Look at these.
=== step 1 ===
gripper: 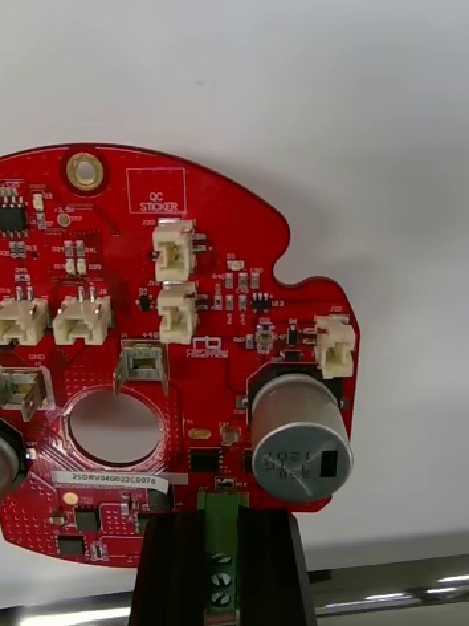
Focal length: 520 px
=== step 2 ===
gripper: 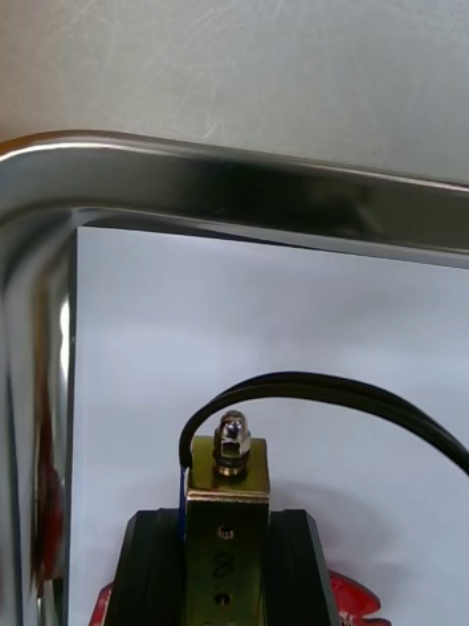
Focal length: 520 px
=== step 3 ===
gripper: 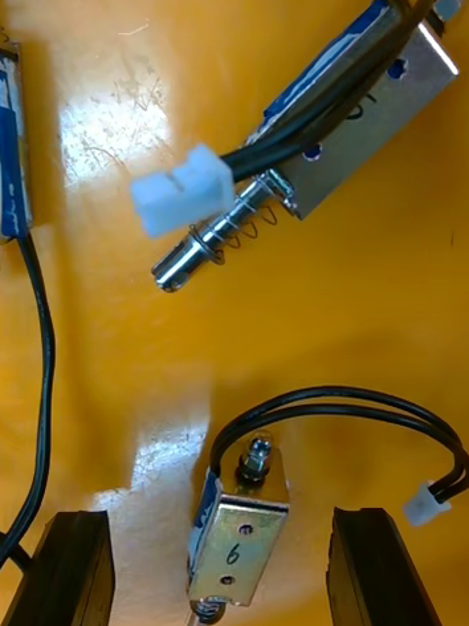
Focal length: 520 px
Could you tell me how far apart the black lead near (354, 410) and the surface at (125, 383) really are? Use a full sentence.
A straight line from the black lead near (354, 410) to the surface at (125, 383) would be 44 mm long.
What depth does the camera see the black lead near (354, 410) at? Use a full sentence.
The black lead near (354, 410) sits 98 mm from the camera.
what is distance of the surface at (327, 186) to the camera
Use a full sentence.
The z-distance from the camera to the surface at (327, 186) is 74 mm.
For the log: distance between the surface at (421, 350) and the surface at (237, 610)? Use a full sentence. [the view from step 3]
The 3D distance between the surface at (421, 350) and the surface at (237, 610) comes to 78 mm.
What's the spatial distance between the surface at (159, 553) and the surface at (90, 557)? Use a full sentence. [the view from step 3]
distance from the surface at (159, 553) to the surface at (90, 557) is roughly 36 mm
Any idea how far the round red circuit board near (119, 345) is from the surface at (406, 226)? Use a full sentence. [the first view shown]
Going straight from the round red circuit board near (119, 345) to the surface at (406, 226) covers 67 mm.
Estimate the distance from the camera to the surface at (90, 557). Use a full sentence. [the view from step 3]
The surface at (90, 557) sits 88 mm from the camera.
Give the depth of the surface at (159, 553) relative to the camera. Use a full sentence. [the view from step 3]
Measured from the camera, the surface at (159, 553) is 121 mm away.
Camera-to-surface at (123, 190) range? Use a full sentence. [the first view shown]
From the lens, the surface at (123, 190) is about 86 mm away.
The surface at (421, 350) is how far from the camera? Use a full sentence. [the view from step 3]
The estimated depth of the surface at (421, 350) from the camera is 104 mm.
